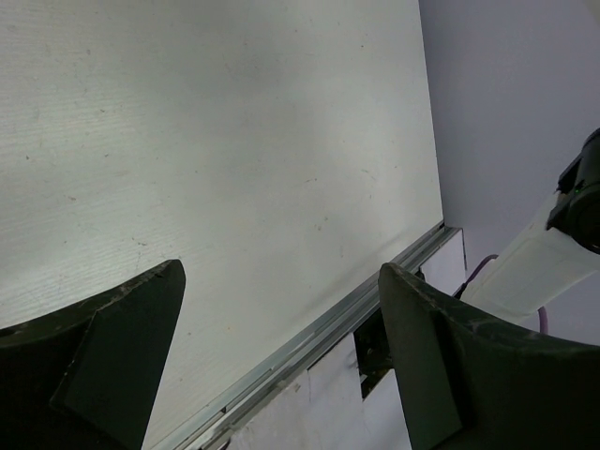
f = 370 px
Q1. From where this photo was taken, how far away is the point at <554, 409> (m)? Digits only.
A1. 0.053

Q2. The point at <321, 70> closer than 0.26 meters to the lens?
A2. No

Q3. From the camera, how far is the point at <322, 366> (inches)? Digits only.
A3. 17.0

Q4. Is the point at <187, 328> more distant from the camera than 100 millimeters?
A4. Yes

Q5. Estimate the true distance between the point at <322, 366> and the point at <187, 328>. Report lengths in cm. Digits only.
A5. 19.3

